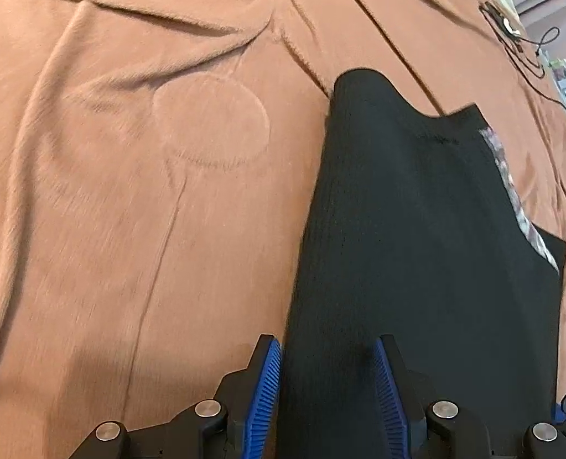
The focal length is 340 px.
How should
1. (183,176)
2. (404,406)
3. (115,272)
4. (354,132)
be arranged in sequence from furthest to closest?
1. (354,132)
2. (183,176)
3. (115,272)
4. (404,406)

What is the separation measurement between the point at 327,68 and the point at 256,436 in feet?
0.656

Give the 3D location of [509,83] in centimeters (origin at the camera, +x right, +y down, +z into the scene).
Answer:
(34.2, -23.8, 41.1)

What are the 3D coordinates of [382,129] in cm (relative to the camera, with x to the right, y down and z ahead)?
(5.3, -5.5, 17.4)

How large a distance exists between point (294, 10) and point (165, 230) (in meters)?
0.179

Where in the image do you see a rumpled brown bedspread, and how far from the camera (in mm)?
[112, 181], 117 mm

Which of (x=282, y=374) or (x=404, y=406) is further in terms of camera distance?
(x=282, y=374)

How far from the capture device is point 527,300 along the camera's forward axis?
20.2cm

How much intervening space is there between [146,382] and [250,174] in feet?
0.312

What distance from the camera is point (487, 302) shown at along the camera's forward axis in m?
0.179

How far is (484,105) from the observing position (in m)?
0.333

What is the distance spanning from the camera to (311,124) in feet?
0.582

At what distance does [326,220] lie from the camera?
0.143m

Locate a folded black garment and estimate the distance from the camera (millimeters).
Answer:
(410, 270), 155 millimeters

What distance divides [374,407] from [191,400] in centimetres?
7.3

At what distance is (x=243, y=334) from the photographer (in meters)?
0.127

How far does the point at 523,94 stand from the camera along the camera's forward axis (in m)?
0.437

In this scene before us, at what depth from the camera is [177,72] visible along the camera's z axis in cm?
14.3

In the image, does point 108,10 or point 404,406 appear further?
point 108,10
